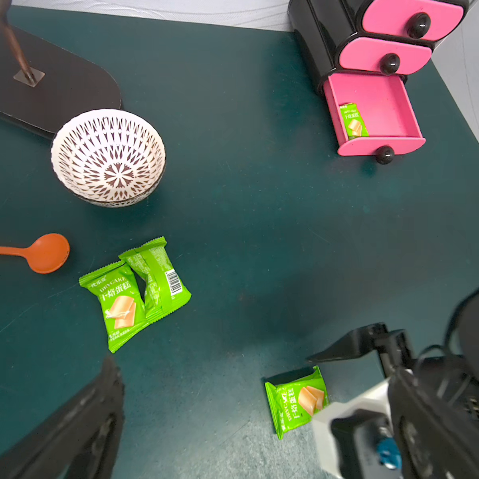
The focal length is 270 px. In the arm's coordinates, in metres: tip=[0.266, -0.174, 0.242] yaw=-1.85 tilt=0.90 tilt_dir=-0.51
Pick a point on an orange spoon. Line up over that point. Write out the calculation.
Orange spoon: at (2, 251)
Going straight down, the gripper lands at: (199, 361)
Error right in the image ~ -0.212 m
Error up in the image ~ 0.100 m
Image right, in the arm's axes = (cos(yaw), sin(yaw)) = (cos(-1.85), sin(-1.85)) = (-0.276, -0.961)
Image up, in the arm's axes = (-sin(yaw), cos(yaw)) = (0.961, -0.276)
Move = error right * image right + error up * image up = -0.212 * (-0.276, -0.961) + 0.100 * (0.961, -0.276) = (0.155, 0.176) m
Goal = tip + move = (0.266, -0.174) + (0.155, 0.176) = (0.421, 0.002) m
Length of the move = sqrt(0.155**2 + 0.176**2) = 0.235 m
Lined up before moving (within 0.02 m)? 0.235 >= 0.02, so no
